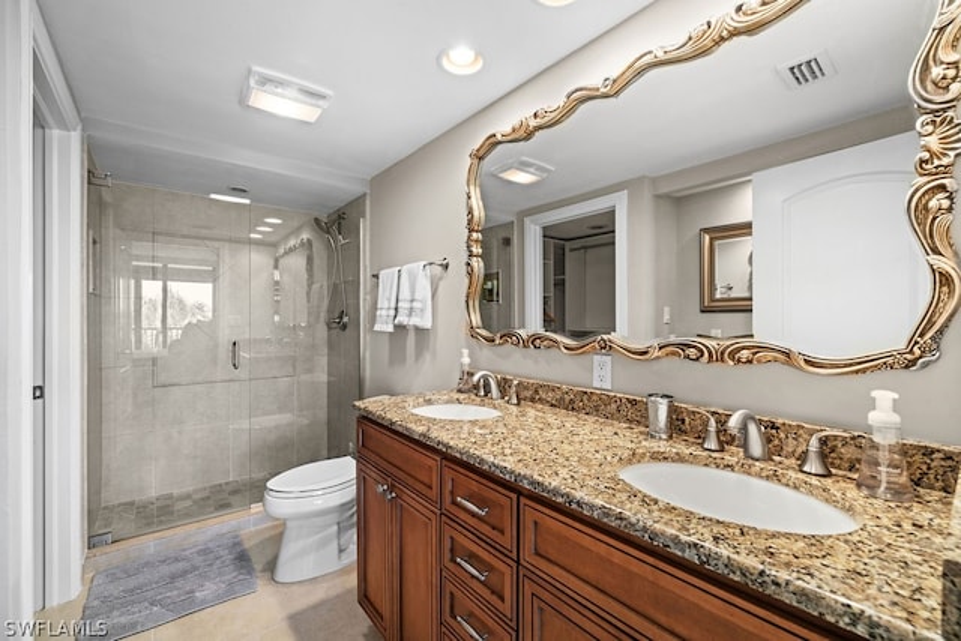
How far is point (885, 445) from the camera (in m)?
0.858
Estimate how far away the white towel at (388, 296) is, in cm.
252.3
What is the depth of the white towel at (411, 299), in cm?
233.5
